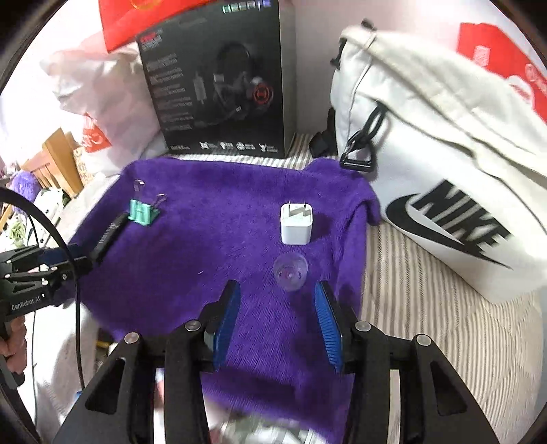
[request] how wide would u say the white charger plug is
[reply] 2.7 centimeters
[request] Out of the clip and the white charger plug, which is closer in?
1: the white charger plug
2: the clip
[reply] 1
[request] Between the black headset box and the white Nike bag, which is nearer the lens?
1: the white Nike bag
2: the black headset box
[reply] 1
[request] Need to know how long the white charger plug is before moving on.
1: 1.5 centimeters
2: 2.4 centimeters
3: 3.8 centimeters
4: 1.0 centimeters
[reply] 3
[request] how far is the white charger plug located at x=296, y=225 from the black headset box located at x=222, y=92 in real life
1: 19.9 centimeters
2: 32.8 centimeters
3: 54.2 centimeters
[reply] 1
